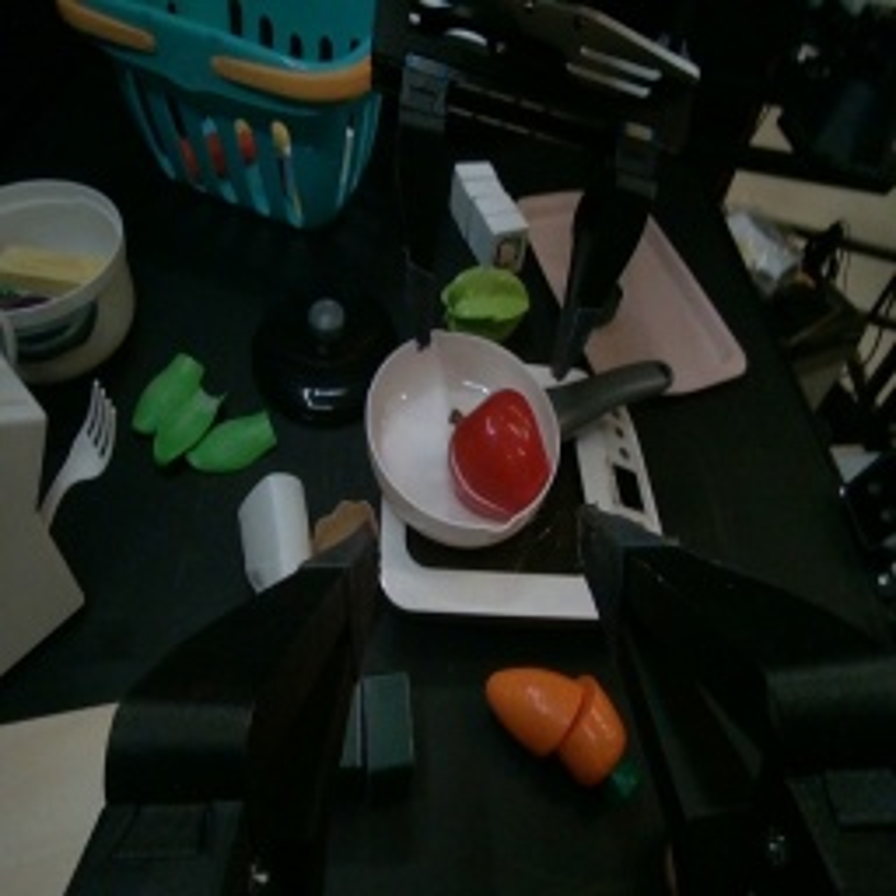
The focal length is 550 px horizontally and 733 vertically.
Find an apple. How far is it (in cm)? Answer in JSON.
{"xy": [498, 449], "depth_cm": 29.2}
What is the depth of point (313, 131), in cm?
41.6
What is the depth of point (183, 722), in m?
0.071
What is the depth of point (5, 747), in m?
0.159
